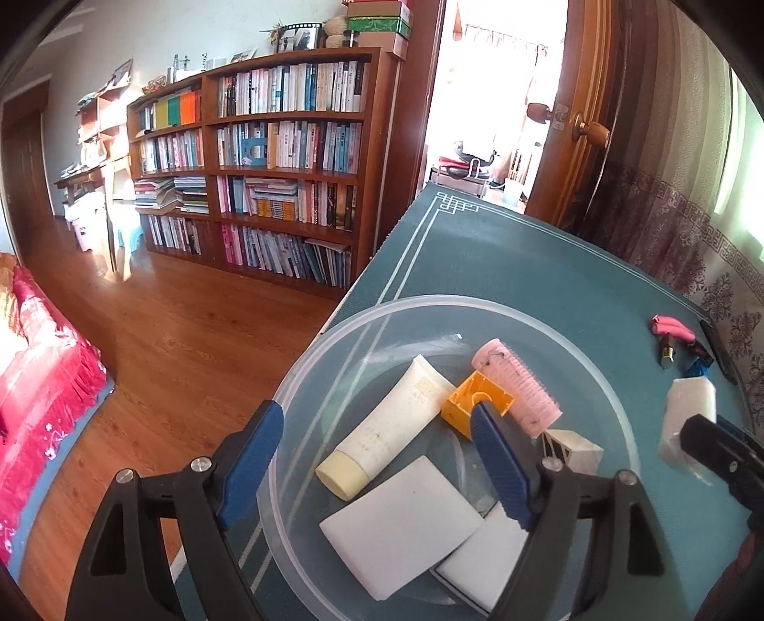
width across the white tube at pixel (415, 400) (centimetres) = 2.5
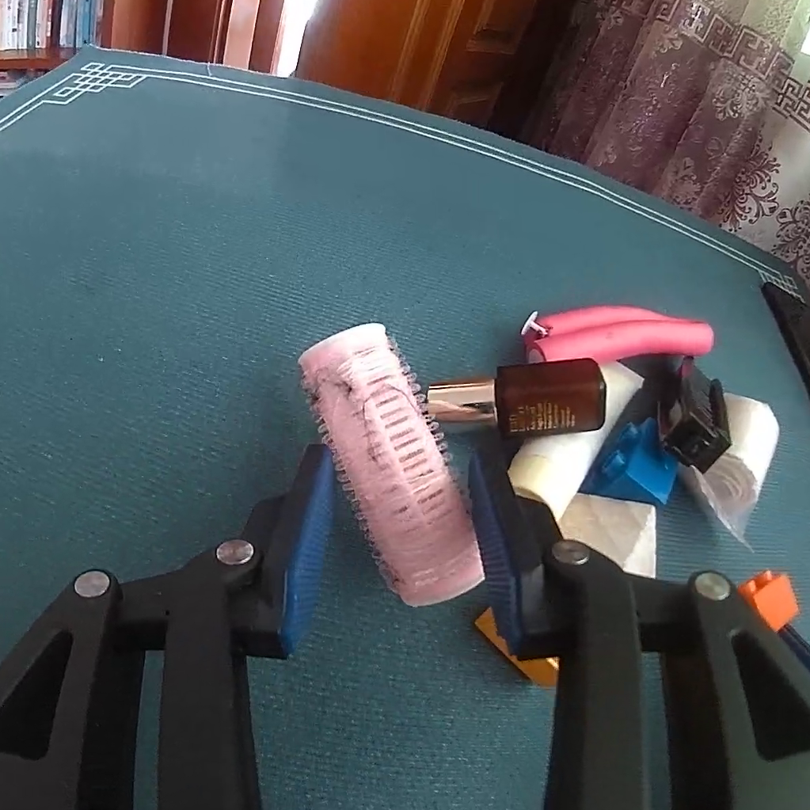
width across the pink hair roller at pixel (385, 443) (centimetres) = 2.7
